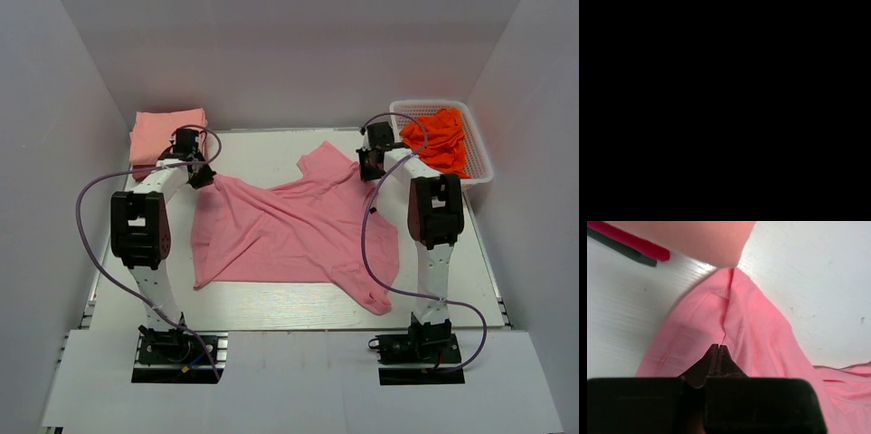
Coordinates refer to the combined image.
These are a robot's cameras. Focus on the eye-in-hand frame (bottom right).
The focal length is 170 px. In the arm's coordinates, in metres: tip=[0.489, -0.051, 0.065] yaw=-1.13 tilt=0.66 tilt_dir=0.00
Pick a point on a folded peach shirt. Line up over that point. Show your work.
Folded peach shirt: at (698, 239)
Going straight down, the gripper lands at: (708, 334)
Error right in the image ≈ -0.024 m
Error up in the image ≈ 0.073 m
Image right, in the arm's axes = (cos(yaw), sin(yaw)) = (cos(-1.13), sin(-1.13)) = (0.427, -0.904)
Image up, in the arm's axes = (-sin(yaw), cos(yaw)) = (0.904, 0.427)
Move = error right × image right + error up × image up = -0.024 × (0.427, -0.904) + 0.073 × (0.904, 0.427) = (0.056, 0.053) m
Target = tip + move = (0.489, -0.051) + (0.056, 0.053) = (0.545, 0.002) m
Length of the move = √(0.056² + 0.053²) = 0.077 m
Lined up before the move (within 0.02 m)? 0.077 ≥ 0.02, so no
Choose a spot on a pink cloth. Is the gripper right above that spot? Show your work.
Pink cloth: at (755, 332)
Going straight down, the gripper lands at: (708, 334)
Error right in the image ≈ 0.051 m
Error up in the image ≈ -0.001 m
Image right, in the arm's axes = (cos(yaw), sin(yaw)) = (cos(-1.13), sin(-1.13)) = (0.427, -0.904)
Image up, in the arm's axes = (-sin(yaw), cos(yaw)) = (0.904, 0.427)
Move = error right × image right + error up × image up = 0.051 × (0.427, -0.904) + (-0.001) × (0.904, 0.427) = (0.021, -0.047) m
Target = tip + move = (0.489, -0.051) + (0.021, -0.047) = (0.510, -0.098) m
Length of the move = √(0.021² + (-0.047)²) = 0.051 m
Lined up (within 0.02 m)? 0.051 ≥ 0.02, so no
